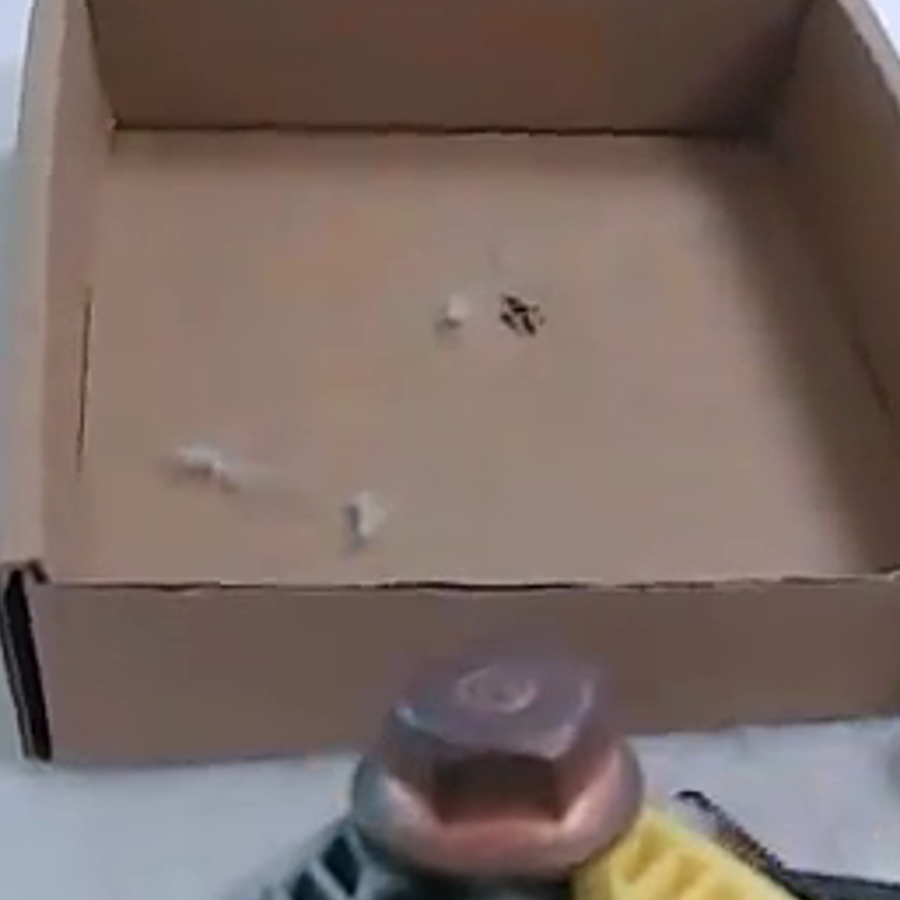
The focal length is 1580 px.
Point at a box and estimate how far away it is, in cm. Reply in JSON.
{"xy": [583, 267], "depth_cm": 28.7}
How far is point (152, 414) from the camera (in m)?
0.254
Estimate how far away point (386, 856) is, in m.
0.112
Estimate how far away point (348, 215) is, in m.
0.292
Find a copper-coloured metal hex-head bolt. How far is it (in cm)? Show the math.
Pixel: (499, 772)
Edges: (362, 766), (639, 766)
Size in pixels = 639 − 362 = 277 px
Real size ≈ 2.0 cm
Distance = focal length × real size ÷ size in pixels = 1580 × 2.0 ÷ 277 = 11.4 cm
